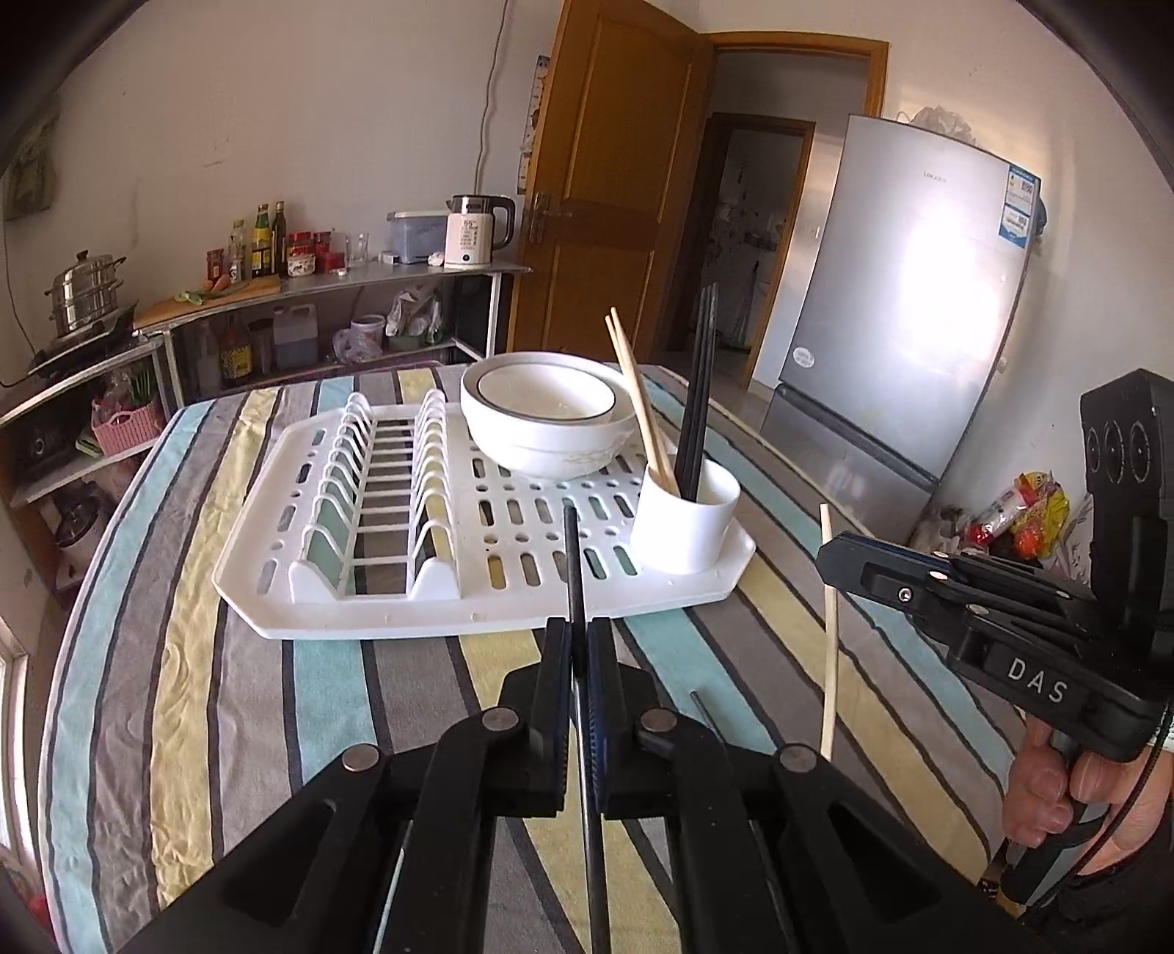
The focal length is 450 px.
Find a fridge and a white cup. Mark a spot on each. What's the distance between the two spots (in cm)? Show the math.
Fridge: pixel (915, 286), depth: about 67.3 cm
White cup: pixel (679, 534), depth: about 29.4 cm
Gap across the image: about 81.5 cm
Depth gap = 67.3 - 29.4 = 37.9 cm
Total distance = sqrt(gap across the image^2 + depth gap^2) = sqrt(81.5^2 + 37.9^2) = 89.9 cm
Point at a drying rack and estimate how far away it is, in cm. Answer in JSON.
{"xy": [376, 525], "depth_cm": 30.9}
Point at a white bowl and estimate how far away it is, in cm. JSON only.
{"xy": [527, 445], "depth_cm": 32.8}
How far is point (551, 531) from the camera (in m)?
0.34
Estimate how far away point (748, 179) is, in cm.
274.0
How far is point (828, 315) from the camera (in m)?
0.87
